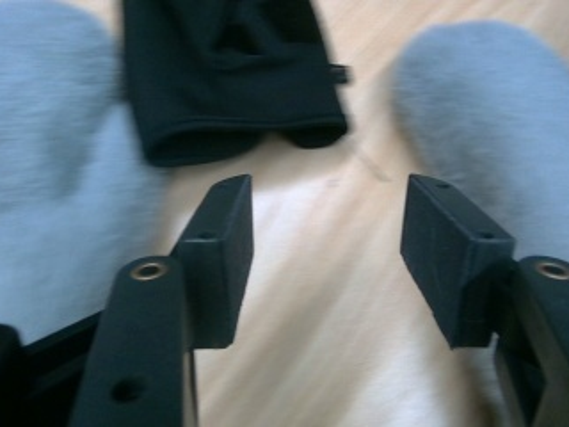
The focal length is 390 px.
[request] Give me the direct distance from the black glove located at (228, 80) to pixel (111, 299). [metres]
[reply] 0.127
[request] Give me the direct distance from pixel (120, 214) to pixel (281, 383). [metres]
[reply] 0.090
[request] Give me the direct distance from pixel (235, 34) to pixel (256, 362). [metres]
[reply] 0.151
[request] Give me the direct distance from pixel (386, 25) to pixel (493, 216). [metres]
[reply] 0.126
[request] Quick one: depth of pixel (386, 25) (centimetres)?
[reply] 20.9
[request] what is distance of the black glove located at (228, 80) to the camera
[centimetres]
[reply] 17.2
